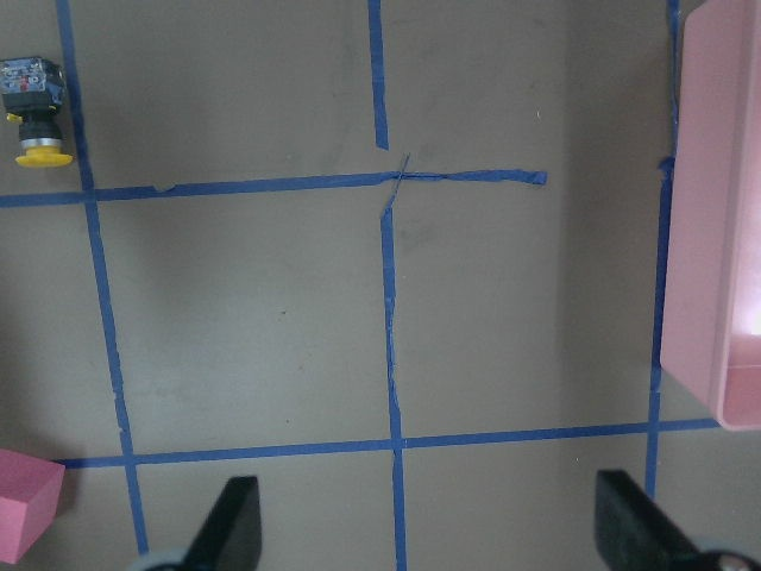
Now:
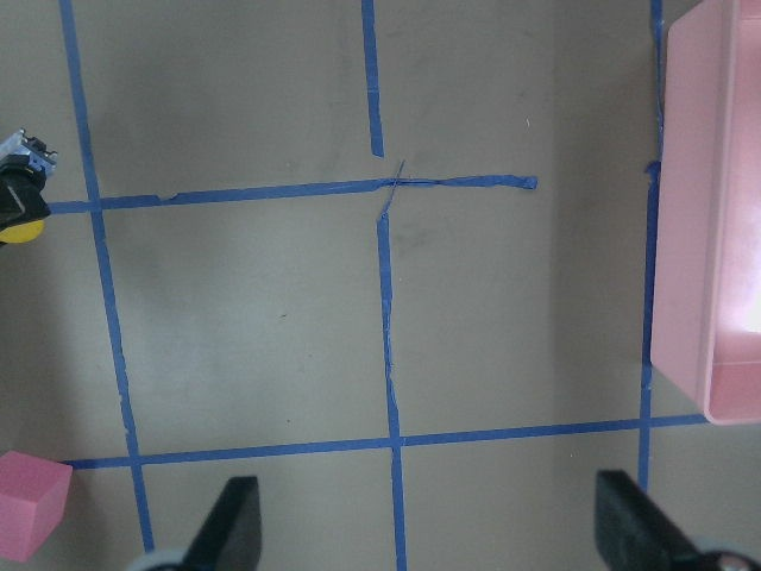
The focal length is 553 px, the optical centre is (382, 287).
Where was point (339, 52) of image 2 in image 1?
[343, 41]
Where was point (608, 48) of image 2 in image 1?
[622, 39]
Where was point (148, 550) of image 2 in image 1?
[142, 552]
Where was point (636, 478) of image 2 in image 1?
[642, 483]
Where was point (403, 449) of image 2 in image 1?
[405, 451]
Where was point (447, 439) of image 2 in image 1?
[450, 441]
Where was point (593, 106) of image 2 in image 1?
[606, 99]
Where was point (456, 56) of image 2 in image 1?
[464, 46]
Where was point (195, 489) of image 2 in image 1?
[191, 490]
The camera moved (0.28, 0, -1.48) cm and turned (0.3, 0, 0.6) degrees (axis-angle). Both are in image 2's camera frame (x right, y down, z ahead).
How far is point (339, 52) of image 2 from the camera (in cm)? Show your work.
Match in image 1: (343, 41)
Lens distortion: small
With the camera's turn undone = (343, 41) rotated by (-0.3, 0, -0.6) degrees = (341, 45)
Disparity in y = 45 - 52 = -7 px, too small to triangulate
Depth by eye ≈ 44.9 cm
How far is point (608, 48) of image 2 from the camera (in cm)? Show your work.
Match in image 1: (622, 39)
Lens distortion: small
With the camera's turn undone = (622, 39) rotated by (-0.3, 0, -0.6) degrees = (619, 40)
Disparity in x = 619 - 608 = 11 px
Pixels from centre = 619 - 382 = 237 px
Depth = (focal length * move right - pixels from centre * move ahead) / disparity = (553 * 0.28 - 237 * (-1.48)) / 11 = (154.84 - (-350.76)) / 11 = 505.6 / 11 = 46.0 cm
